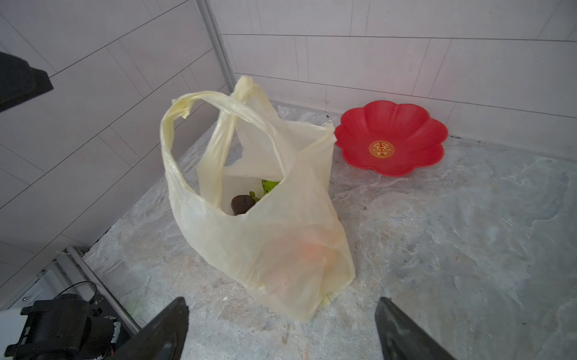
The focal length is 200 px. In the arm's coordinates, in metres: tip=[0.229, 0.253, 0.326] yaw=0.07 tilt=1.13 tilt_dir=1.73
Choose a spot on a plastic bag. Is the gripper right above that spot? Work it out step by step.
Plastic bag: pixel (279, 248)
Spot straight below the gripper: (317, 344)
Error right in the picture: about -0.030 m
Error up in the picture: about 0.087 m
Picture right, in the arm's axes = (cos(yaw), sin(yaw)) = (cos(0.07), sin(0.07)) = (0.998, 0.070)
Picture up, in the arm's axes = (-sin(yaw), cos(yaw)) = (-0.070, 0.998)
Move = error right * picture right + error up * picture up = -0.030 * (0.998, 0.070) + 0.087 * (-0.070, 0.998) = (-0.036, 0.085) m
New position = tip + move = (0.229, 0.253) + (-0.036, 0.085) = (0.193, 0.338) m
Length of the move = sqrt((-0.036)^2 + 0.085^2) = 0.092 m
Lined up (within 0.02 m)? 0.092 >= 0.02, so no
